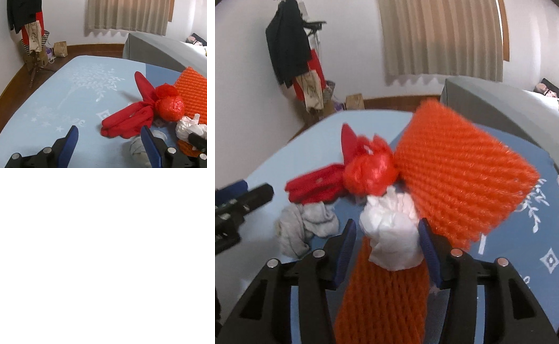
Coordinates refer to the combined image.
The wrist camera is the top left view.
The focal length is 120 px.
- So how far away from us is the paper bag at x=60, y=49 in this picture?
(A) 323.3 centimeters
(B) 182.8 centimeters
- B
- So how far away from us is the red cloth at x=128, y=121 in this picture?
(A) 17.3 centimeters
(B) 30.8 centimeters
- A
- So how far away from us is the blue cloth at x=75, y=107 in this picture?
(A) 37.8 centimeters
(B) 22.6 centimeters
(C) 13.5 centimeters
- B
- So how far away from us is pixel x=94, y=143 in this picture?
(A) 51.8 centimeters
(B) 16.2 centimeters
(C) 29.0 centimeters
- B
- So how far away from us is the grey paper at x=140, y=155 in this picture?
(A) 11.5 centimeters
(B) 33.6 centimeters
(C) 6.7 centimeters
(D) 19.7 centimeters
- A
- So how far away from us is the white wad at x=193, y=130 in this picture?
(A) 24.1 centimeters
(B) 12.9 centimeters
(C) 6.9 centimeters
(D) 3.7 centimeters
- B
